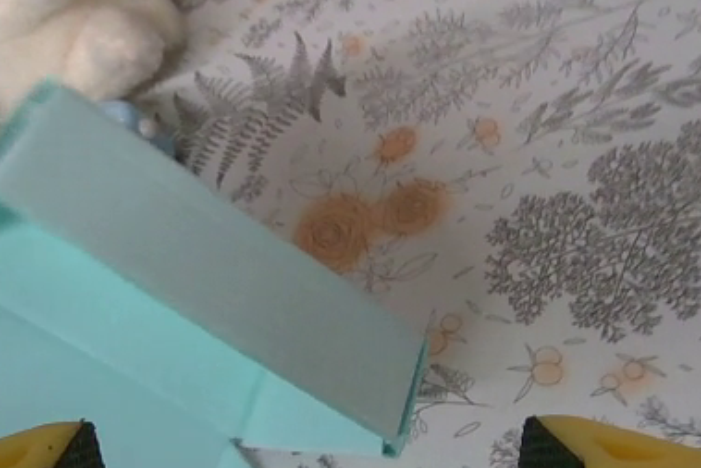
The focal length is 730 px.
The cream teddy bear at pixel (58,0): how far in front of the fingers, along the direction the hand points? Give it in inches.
~13.4 in
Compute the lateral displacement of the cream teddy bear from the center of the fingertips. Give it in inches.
5.4 in left
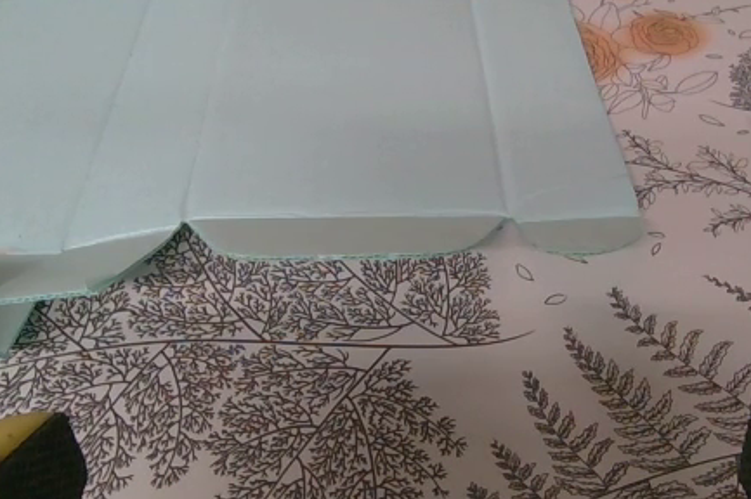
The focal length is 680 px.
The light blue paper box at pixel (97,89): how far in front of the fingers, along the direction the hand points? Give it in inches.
~7.3 in
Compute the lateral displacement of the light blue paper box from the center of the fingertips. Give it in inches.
4.7 in left
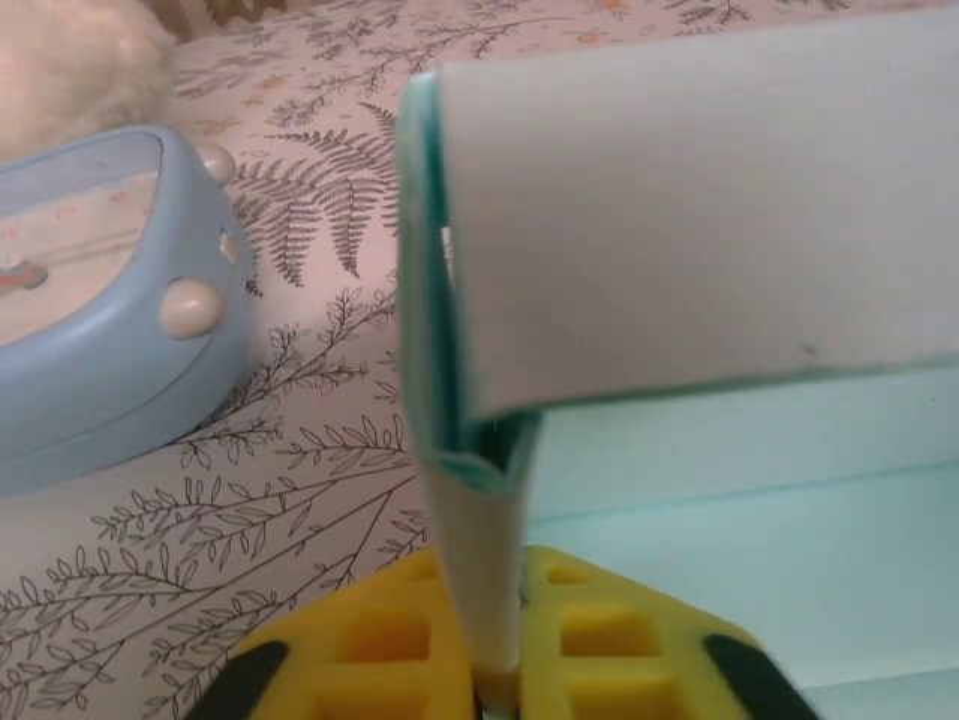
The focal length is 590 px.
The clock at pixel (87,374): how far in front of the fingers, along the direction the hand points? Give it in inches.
~1.3 in
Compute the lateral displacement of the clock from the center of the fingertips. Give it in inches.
3.2 in left
